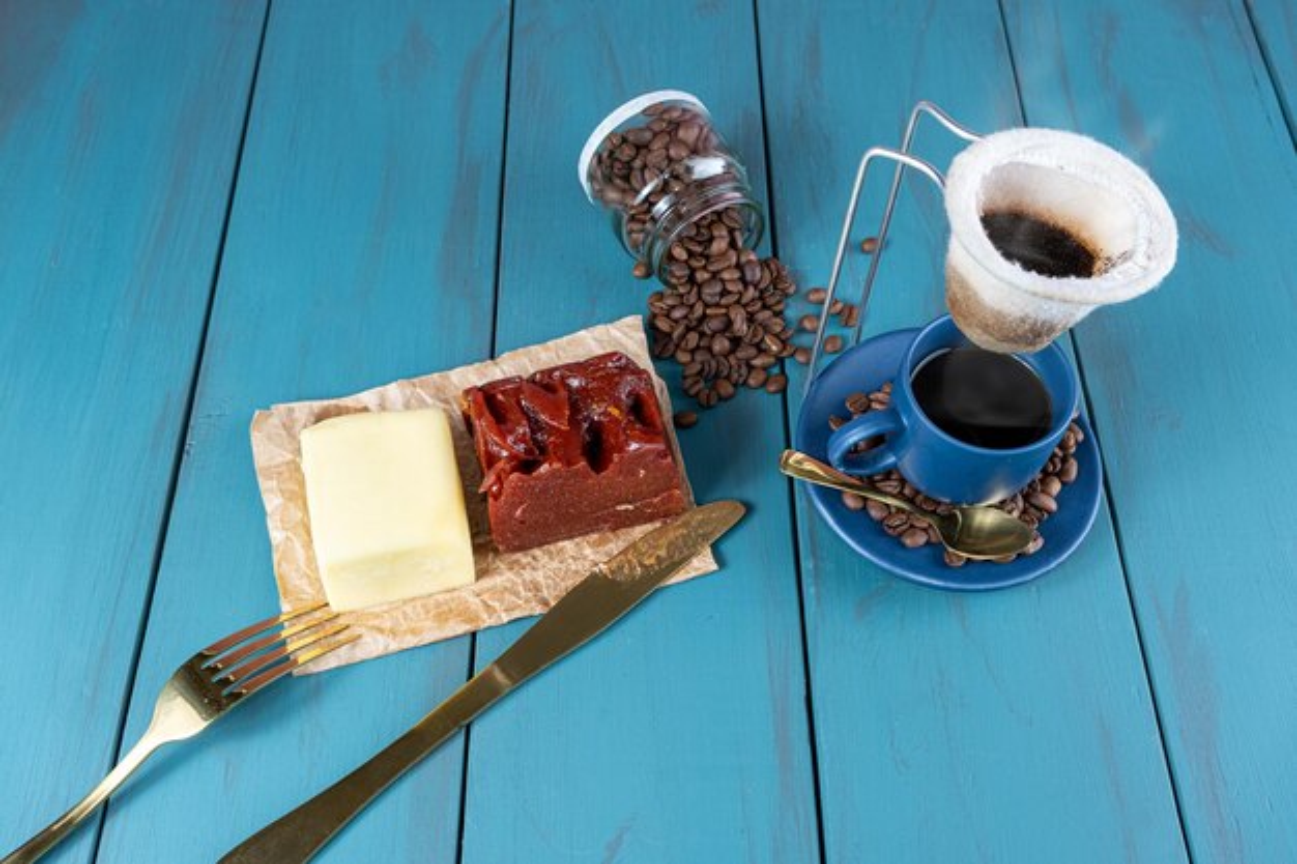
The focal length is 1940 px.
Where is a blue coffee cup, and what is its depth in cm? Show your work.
Position in the image: (945, 450)
Opposite edges: (829, 444), (1076, 411)
Apparent size = √((1076 - 829)² + (444 - 411)²) = 249 px
Physical size ≈ 10.4 cm
Distance from the camera = focal length · physical size / apparent size = 1940 · 10.4 / 249 = 81.0 cm
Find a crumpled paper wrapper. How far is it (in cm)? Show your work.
Position in the image: (494, 566)
Opposite edges: (274, 558), (672, 434)
Apparent size = √((672 - 274)² + (558 - 434)²) = 417 px
Physical size ≈ 18.5 cm
Distance from the camera = focal length · physical size / apparent size = 1940 · 18.5 / 417 = 86.1 cm
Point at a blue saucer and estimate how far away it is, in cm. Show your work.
Position in the image: (931, 554)
Opposite edges: (802, 411), (1061, 562)
Apparent size = √((1061 - 802)² + (562 - 411)²) = 300 px
Physical size ≈ 13.0 cm
Distance from the camera = focal length · physical size / apparent size = 1940 · 13.0 / 300 = 84.1 cm
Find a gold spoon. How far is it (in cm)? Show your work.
Position in the image: (949, 527)
Opposite edges: (780, 461), (1026, 545)
Apparent size = √((1026 - 780)² + (545 - 461)²) = 260 px
Physical size ≈ 11.1 cm
Distance from the camera = focal length · physical size / apparent size = 1940 · 11.1 / 260 = 82.8 cm
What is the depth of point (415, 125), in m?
1.011
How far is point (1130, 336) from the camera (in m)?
0.930
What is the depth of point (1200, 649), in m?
0.846
